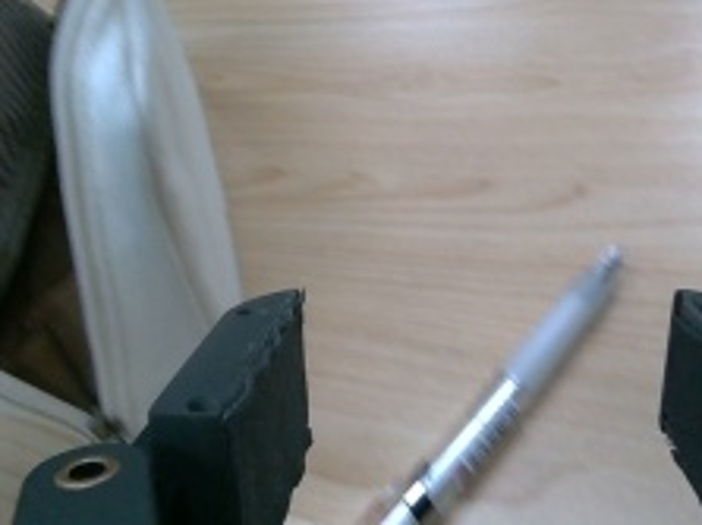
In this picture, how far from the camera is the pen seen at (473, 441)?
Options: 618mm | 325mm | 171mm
171mm
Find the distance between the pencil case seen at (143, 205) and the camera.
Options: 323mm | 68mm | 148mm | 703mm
148mm
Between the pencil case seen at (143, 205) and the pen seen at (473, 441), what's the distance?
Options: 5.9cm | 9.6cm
9.6cm
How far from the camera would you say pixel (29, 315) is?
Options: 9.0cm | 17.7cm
17.7cm
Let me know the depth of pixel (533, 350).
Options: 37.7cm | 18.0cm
18.0cm
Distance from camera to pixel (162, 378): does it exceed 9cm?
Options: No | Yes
Yes
